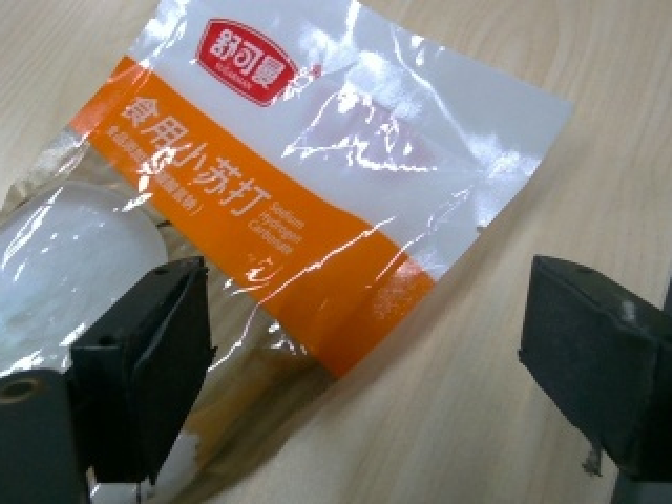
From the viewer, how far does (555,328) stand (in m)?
0.082

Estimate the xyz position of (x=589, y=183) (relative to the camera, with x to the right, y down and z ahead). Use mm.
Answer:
(73, -20, 132)

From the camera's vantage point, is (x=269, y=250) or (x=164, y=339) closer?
(x=164, y=339)

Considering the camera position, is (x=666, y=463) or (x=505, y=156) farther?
(x=505, y=156)

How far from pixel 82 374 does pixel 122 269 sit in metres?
0.078

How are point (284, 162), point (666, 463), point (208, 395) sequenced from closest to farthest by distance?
point (666, 463)
point (208, 395)
point (284, 162)

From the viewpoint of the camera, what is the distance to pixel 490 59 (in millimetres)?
162

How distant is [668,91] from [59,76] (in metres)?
0.261

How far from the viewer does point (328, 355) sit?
0.404 ft

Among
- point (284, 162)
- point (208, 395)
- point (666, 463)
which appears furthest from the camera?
point (284, 162)

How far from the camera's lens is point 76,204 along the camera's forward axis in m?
0.143

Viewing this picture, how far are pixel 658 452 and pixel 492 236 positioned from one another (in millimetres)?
75

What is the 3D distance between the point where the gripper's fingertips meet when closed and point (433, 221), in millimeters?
26

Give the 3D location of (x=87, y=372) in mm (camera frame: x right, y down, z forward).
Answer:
(-35, 17, 64)

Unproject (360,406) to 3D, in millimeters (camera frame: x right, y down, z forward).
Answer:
(6, 41, 120)

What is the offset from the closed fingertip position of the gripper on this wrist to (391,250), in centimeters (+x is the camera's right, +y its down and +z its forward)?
(0.6, -0.7, 1.1)

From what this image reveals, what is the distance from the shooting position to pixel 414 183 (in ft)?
0.427

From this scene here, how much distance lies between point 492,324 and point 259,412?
6.8cm

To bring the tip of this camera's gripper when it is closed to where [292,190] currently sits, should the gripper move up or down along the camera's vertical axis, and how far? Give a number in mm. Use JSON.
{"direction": "up", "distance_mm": 25}

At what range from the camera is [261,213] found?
136mm

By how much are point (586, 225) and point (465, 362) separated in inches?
2.02

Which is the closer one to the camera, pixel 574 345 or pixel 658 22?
pixel 574 345

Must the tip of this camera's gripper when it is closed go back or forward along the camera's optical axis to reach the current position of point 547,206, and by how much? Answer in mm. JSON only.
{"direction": "forward", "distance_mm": 19}

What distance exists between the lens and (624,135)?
0.136 metres

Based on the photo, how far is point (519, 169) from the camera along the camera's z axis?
123 millimetres

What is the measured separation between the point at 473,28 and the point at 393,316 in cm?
11.9

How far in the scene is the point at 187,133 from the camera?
0.483 feet
